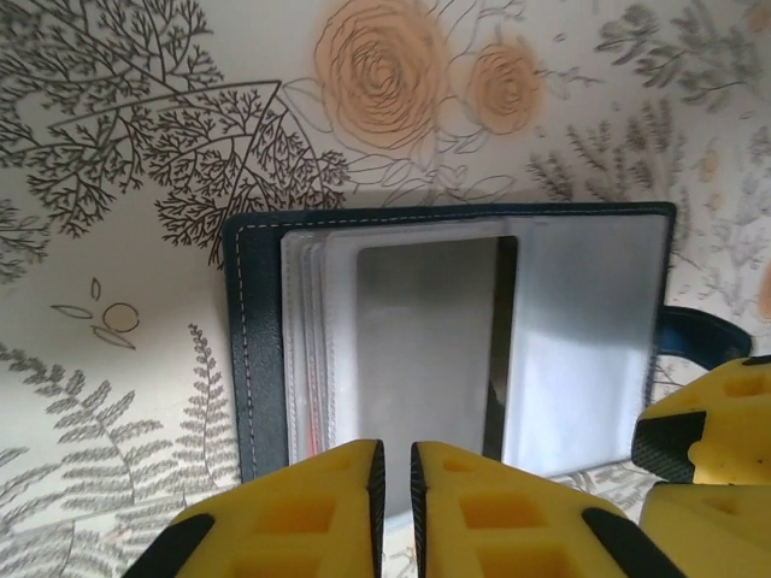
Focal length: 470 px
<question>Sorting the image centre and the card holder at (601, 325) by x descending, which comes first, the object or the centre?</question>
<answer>The object</answer>
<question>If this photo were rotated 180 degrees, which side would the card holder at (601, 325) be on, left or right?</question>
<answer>Left</answer>
